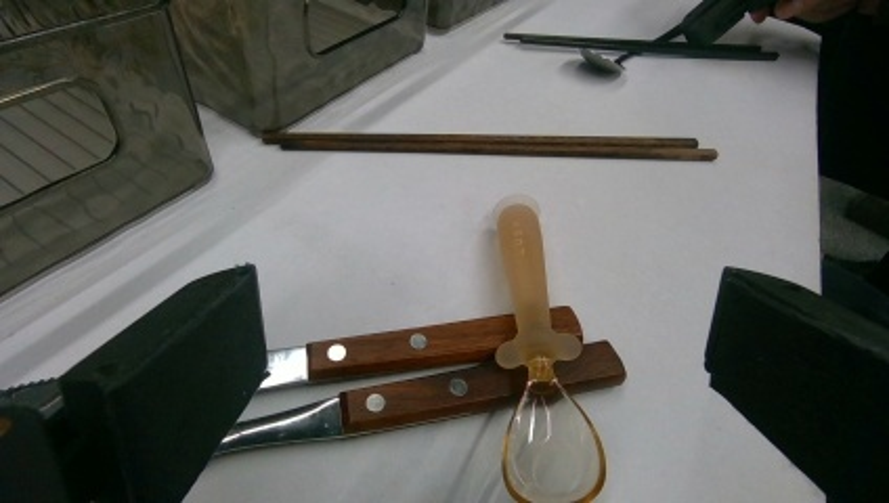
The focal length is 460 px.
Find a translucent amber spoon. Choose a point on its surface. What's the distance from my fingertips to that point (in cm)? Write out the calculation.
Where the fingertips would meet: pixel (483, 282), depth ≈ 11.4 cm
Translucent amber spoon: pixel (554, 453), depth ≈ 13.0 cm
Forward = object depth − fingertip depth = 13.0 − 11.4 = 1.6 cm
Right of the fingertips ≈ 2.2 cm
Down from the fingertips ≈ 5.0 cm
Total distance = √(forward² + right² + down²) = √(1.6² + 2.2² + 5.0²) = 5.7 cm
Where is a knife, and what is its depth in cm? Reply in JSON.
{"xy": [380, 407], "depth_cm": 14.0}
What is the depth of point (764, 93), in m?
0.348
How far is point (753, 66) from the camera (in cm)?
38.0
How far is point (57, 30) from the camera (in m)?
0.131
